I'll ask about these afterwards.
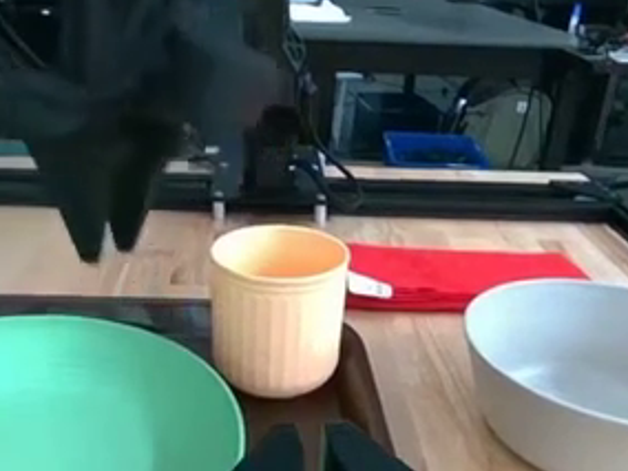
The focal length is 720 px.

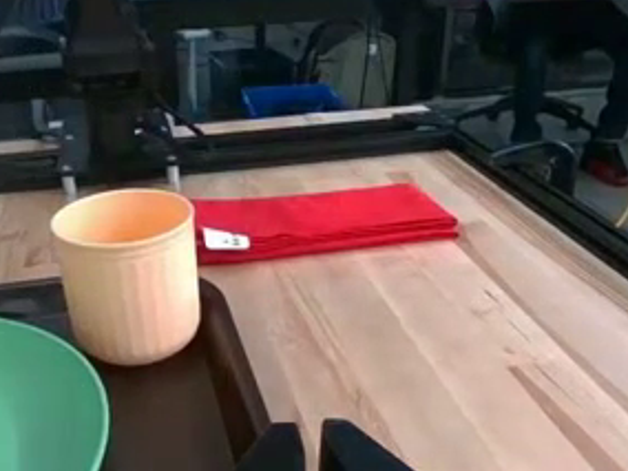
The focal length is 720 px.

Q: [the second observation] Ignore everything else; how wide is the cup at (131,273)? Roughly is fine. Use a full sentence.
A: Side to side, the width of the cup at (131,273) is about 8 cm.
